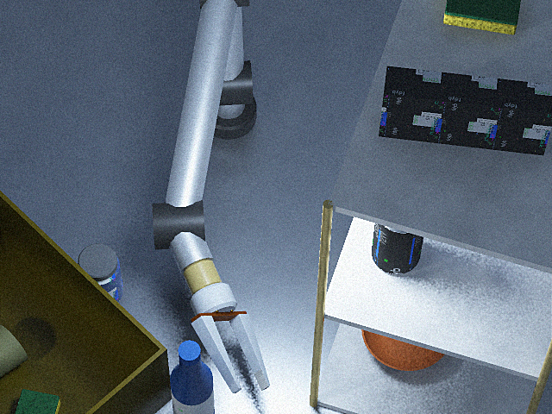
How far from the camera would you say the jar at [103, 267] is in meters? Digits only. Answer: 2.52
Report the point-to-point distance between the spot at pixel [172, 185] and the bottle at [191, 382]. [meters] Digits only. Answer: 0.31
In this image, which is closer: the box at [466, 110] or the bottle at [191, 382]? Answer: box
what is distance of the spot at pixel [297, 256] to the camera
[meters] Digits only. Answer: 2.65
